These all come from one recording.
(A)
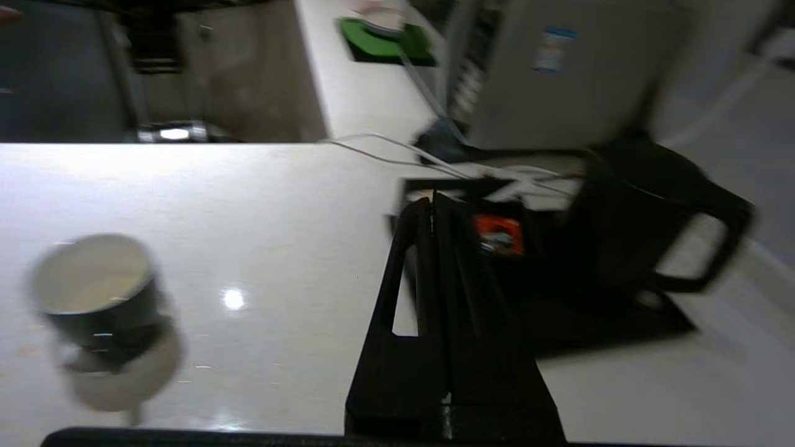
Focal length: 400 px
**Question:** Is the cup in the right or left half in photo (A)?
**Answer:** left

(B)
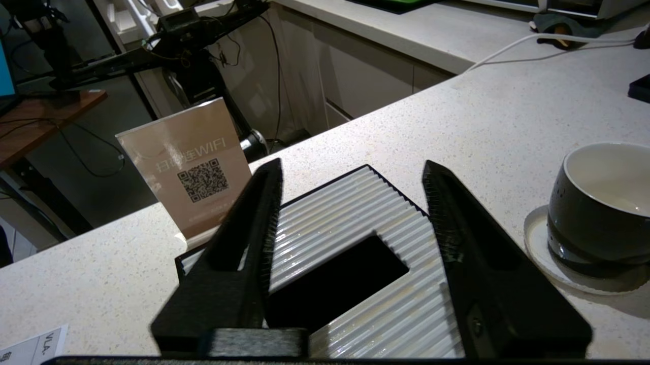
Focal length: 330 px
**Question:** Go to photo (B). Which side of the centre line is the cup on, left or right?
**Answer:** right

